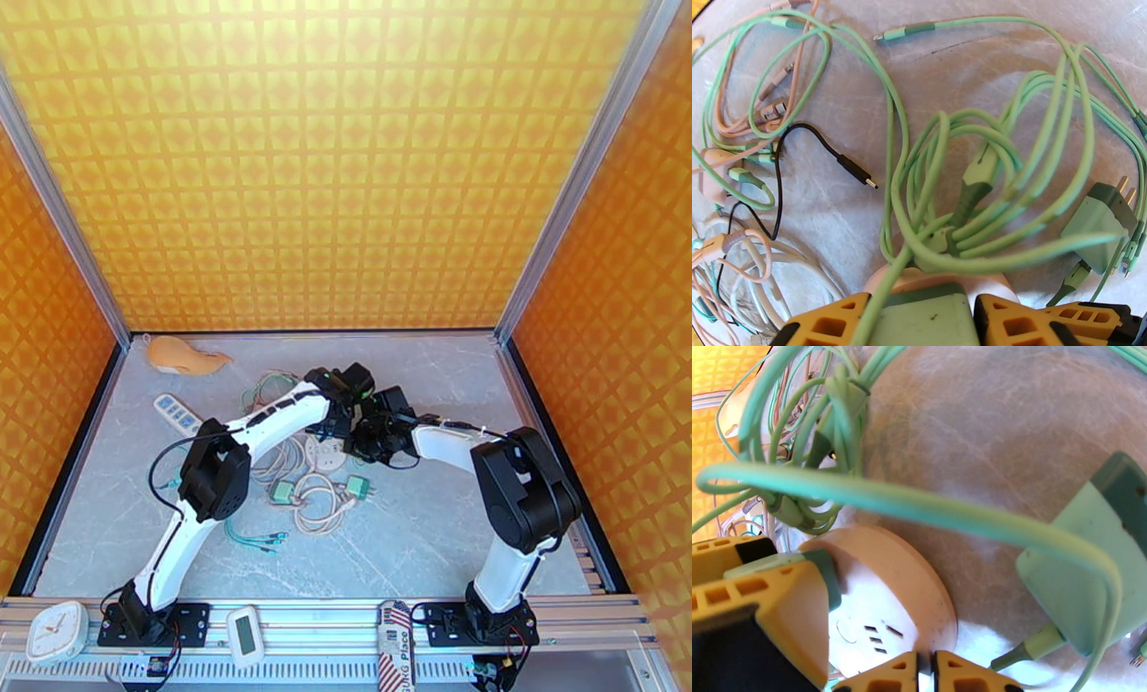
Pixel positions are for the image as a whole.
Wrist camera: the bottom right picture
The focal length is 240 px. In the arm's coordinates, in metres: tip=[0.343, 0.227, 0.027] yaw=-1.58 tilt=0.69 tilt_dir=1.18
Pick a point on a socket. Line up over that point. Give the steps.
Socket: pixel (1064, 591)
Spot straight below the gripper: (944, 640)
Gap right in the image: about 0.045 m
Gap up in the image: about 0.042 m
Image right, in the arm's axes = (cos(yaw), sin(yaw)) = (cos(-1.58), sin(-1.58)) = (-0.009, -1.000)
Image up, in the arm's axes = (-sin(yaw), cos(yaw)) = (1.000, -0.009)
Move = gap right * image right + gap up * image up = 0.045 * (-0.009, -1.000) + 0.042 * (1.000, -0.009) = (0.042, -0.045) m
New position = tip + move = (0.343, 0.227) + (0.042, -0.045) = (0.385, 0.182) m
Distance to move = sqrt(0.042^2 + (-0.045)^2) = 0.062 m
Lined up already (within 0.02 m)? 0.062 >= 0.02, so no
